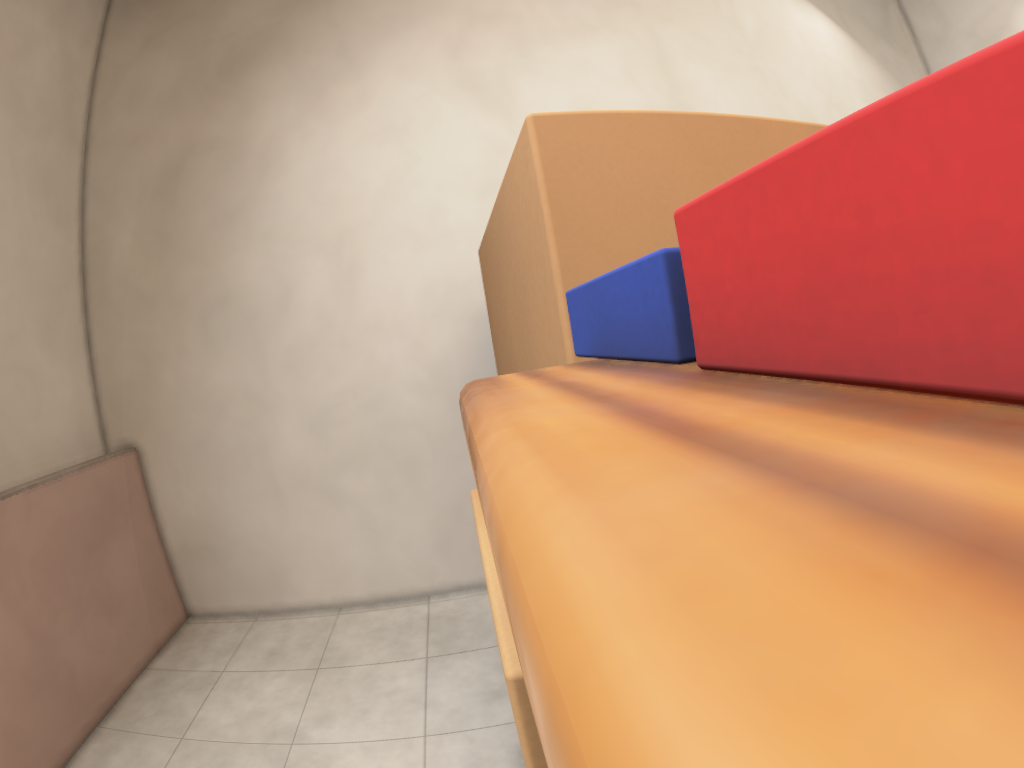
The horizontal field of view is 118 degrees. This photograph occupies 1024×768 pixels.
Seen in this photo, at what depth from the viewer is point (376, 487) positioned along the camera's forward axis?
142.8 centimetres

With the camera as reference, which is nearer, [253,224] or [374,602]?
[253,224]

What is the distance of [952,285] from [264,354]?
5.024 feet

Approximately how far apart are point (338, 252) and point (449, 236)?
1.091 feet

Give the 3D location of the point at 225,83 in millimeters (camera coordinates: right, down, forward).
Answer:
(-963, -1010, 1258)

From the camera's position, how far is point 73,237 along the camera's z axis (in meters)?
1.175

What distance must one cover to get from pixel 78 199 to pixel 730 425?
202.7 cm

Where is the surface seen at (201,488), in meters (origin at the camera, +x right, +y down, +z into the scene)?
(-0.996, 0.335, 1.352)

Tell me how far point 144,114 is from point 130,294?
2.149 feet

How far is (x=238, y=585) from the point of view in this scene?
138.7cm

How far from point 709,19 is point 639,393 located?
2071 mm

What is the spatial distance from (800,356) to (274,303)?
4.857 ft

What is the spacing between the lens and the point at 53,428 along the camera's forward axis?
3.392ft

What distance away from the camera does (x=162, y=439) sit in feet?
4.339

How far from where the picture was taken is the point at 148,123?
1.226 metres

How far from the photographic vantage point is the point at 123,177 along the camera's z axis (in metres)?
1.231

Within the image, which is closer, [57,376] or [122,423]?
[57,376]

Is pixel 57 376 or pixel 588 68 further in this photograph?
pixel 588 68

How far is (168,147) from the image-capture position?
1249 millimetres

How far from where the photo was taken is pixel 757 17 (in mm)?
1485

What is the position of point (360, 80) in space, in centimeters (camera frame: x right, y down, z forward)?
(-48.3, -96.7, 132.5)
